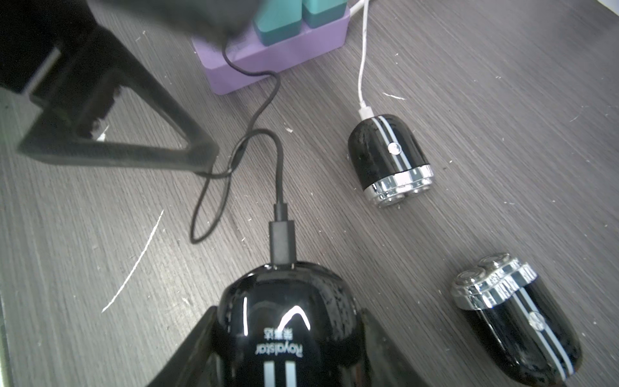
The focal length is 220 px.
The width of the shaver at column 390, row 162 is 5.3 centimeters.
